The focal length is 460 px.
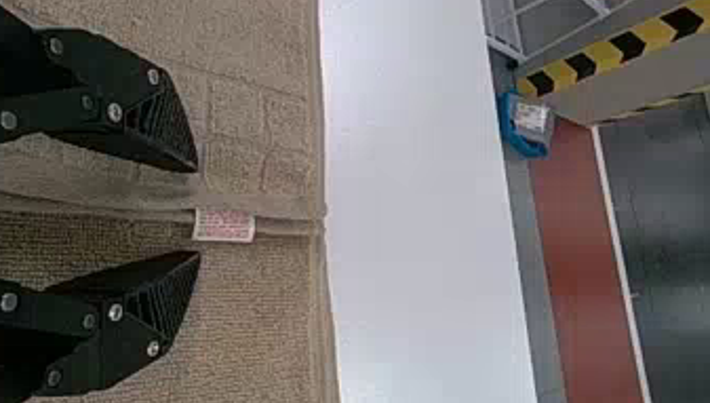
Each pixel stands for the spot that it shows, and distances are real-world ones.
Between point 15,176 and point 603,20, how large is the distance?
2.224 metres

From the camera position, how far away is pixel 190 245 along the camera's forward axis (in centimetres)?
19.8

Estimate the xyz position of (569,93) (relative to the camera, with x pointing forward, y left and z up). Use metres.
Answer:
(2.218, -1.045, 0.522)

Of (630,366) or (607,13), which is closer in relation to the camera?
(607,13)

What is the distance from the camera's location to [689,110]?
4732 millimetres

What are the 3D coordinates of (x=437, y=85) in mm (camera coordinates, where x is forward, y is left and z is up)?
(364, -65, 92)

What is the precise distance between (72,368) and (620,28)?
223.0 centimetres

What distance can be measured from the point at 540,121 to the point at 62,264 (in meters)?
2.100

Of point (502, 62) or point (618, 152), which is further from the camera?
point (618, 152)

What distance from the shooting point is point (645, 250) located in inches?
117.54

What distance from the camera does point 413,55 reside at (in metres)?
0.354

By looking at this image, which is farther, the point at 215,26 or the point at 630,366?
the point at 630,366

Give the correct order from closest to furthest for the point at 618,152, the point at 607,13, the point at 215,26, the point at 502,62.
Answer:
the point at 215,26 → the point at 607,13 → the point at 502,62 → the point at 618,152

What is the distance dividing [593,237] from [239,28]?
2632 mm

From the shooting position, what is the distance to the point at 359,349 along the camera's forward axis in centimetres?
25.5

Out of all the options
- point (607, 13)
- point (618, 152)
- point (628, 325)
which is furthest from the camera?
point (618, 152)

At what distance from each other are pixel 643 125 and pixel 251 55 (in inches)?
159.42

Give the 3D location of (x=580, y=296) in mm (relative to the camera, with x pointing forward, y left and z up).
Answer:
(2222, -1106, -466)

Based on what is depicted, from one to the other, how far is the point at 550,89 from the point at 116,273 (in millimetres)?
2286

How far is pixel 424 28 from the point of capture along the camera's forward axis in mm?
371

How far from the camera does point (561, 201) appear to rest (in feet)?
7.561

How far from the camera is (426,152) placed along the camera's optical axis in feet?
1.100

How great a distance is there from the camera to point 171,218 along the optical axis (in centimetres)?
18.9
